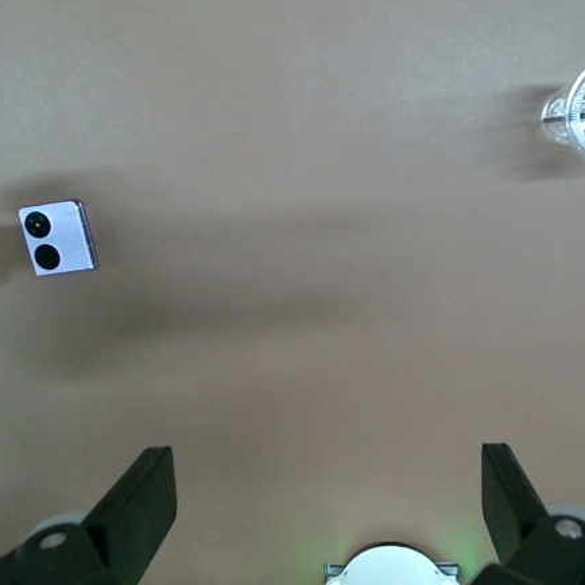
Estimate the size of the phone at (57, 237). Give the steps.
Actual size ≈ 8.3 cm
Opposite edges: (49, 204), (67, 272)
Size in pixels = √((67 − 49)² + (272 − 204)²) = 70 px
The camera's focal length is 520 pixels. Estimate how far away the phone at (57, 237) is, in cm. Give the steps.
Distance = focal length × actual size / size in pixels = 520 × 8.3 / 70 = 61.7 cm
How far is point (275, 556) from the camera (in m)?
0.73
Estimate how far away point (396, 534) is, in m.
0.71
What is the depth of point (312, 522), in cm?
71.5
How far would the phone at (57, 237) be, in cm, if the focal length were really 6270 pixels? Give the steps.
Distance = focal length × actual size / size in pixels = 6270 × 8.3 / 70 = 743.4 cm
